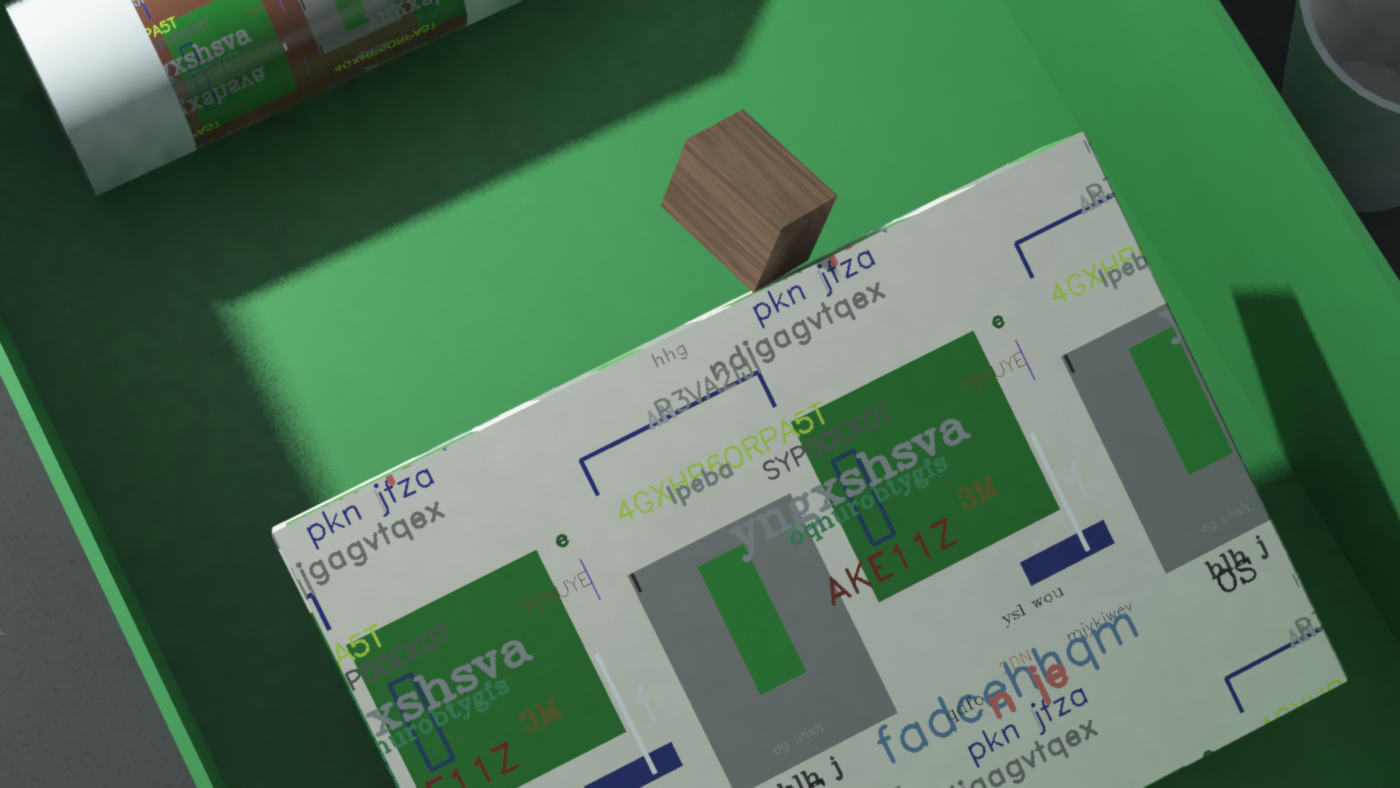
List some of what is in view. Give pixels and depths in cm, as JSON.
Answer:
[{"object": "box", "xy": [839, 537], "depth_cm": 98.5}]

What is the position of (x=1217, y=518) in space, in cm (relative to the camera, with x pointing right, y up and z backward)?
(17.0, -4.1, -100.2)

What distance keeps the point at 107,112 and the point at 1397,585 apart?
0.483 meters

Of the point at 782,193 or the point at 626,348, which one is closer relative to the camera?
the point at 782,193

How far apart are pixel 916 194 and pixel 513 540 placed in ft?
0.839

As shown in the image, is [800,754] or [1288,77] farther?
[1288,77]

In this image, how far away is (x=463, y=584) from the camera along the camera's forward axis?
3.176ft

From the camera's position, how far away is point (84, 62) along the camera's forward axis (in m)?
1.077

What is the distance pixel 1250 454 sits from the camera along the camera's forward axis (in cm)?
111.4

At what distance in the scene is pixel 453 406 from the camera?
3.658 ft

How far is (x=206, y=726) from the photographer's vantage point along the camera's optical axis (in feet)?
3.521

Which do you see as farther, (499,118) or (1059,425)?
(499,118)

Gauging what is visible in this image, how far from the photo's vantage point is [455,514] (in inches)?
38.11

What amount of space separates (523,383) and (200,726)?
0.170m

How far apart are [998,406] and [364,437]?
0.249m

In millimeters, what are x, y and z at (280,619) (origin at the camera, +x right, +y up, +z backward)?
(-149, -80, -1087)

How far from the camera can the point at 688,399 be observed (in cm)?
97.9

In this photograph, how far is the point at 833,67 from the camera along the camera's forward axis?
1.164 meters
